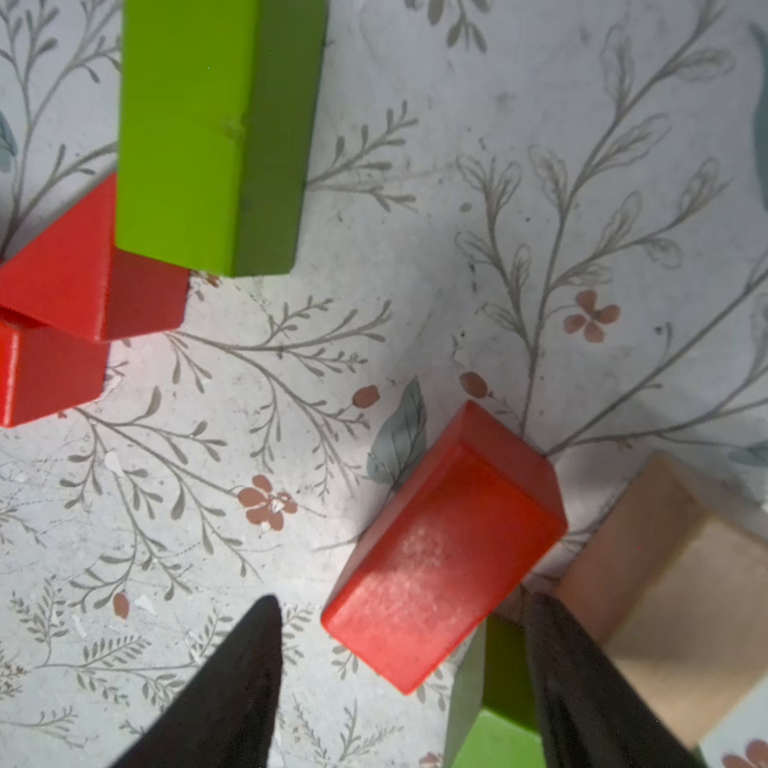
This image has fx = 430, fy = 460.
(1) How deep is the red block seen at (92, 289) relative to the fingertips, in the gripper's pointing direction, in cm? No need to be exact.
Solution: 4cm along the approach axis.
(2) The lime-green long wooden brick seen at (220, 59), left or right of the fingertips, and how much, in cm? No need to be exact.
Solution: Around 4cm to the left.
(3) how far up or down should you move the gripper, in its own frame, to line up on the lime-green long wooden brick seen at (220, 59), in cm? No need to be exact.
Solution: Shift 10cm up.
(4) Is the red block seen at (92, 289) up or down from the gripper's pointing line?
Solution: Go up.
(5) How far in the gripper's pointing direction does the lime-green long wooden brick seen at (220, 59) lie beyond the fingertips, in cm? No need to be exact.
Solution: Around 4cm to go.
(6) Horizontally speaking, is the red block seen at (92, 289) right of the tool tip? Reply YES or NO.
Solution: NO
